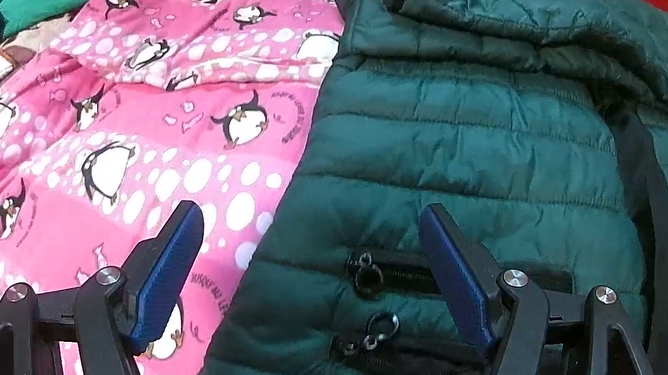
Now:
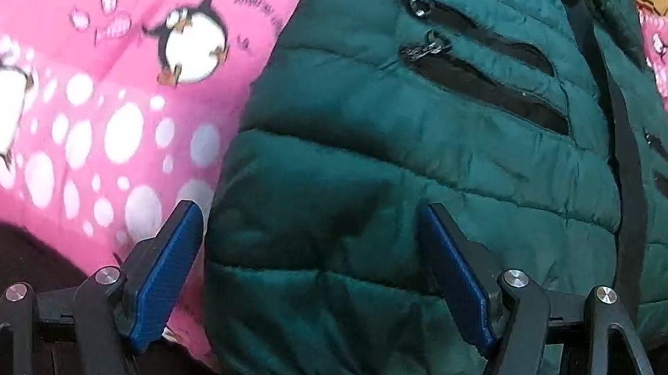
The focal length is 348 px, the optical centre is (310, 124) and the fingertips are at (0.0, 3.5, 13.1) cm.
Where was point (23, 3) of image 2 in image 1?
[43, 250]
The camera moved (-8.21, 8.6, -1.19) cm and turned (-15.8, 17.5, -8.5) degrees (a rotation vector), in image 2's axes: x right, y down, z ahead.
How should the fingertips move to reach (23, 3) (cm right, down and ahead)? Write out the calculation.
In image 1: (43, 250)
Lens distortion: too large to triangulate
Estimated depth ≈ 14.1 cm
Right of the camera ≈ -16.7 cm
Down from the camera ≈ -7.1 cm
From the fingertips = (right, down, depth) - fingertips = (-16.7, -7.1, 14.1) - (0.0, 3.5, 13.1) = (-16.7, -10.6, 1.0) cm
Between the fingers? no
